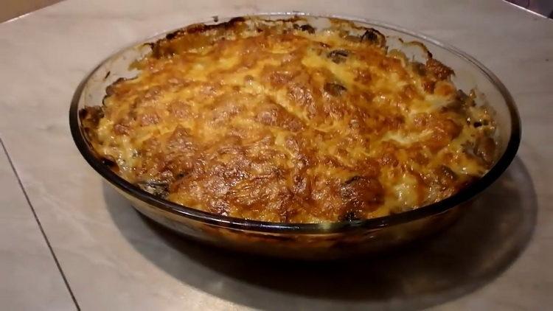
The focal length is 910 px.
In the real world, how long is the baked cheese crust @ (291, 124) in millimeters?
=> 283 mm
Farther one, the baked cheese crust @ (291, 124) or the glass baking dish?
=> the baked cheese crust
